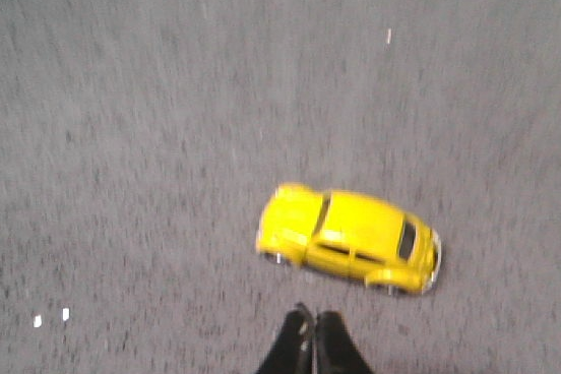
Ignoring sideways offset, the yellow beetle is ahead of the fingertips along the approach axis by 0.15 m.
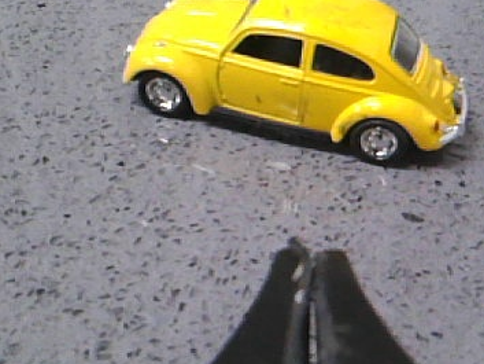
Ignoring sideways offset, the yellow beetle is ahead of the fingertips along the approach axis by 0.09 m.
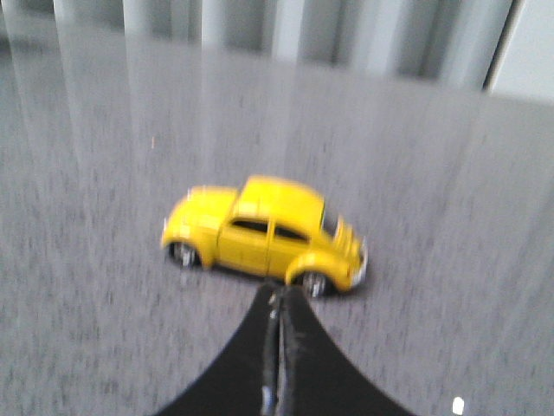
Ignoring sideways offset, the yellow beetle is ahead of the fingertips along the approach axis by 0.09 m.
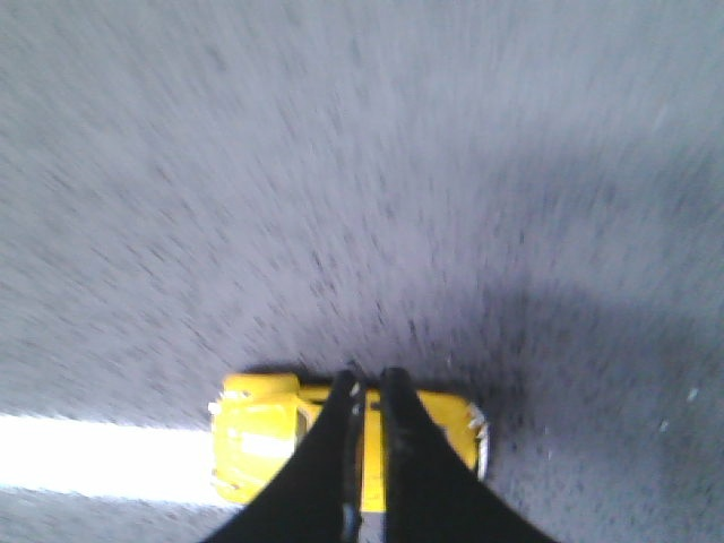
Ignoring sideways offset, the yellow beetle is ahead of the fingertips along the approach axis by 0.08 m.
